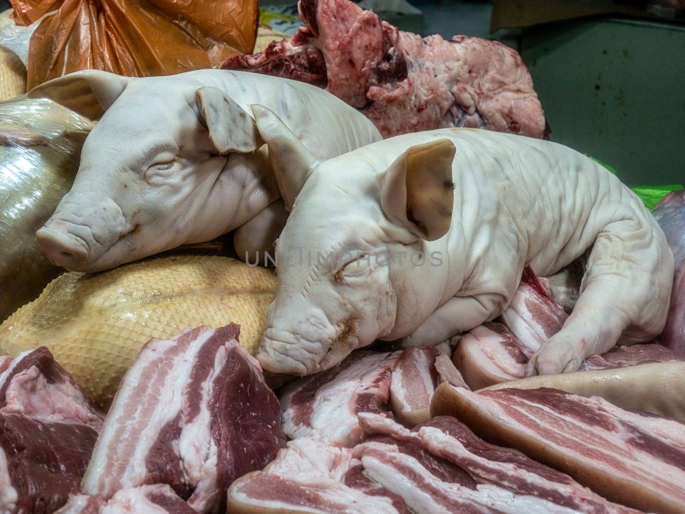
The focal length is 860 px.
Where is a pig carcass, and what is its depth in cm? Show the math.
Pixel: (454, 246)
Opposite edges: (276, 246), (670, 250)
Size in pixels = sqrt((670 - 276)**2 + (250 - 246)**2) = 394 px
Real size ~ 42.0 cm
Depth = focal length * real size / size in pixels = 860 * 42.0 / 394 = 91.7 cm
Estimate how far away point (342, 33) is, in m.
1.220
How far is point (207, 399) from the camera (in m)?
0.772
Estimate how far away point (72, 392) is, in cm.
79.2
